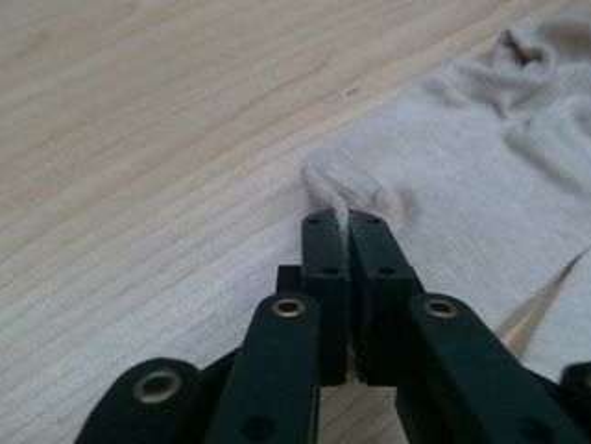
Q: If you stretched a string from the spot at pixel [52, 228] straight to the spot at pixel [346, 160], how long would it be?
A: about 99 millimetres
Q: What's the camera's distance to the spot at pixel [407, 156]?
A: about 135 millimetres
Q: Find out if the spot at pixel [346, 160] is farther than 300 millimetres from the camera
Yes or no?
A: no
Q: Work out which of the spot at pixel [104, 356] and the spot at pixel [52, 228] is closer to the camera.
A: the spot at pixel [104, 356]
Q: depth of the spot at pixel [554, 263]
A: about 102 millimetres
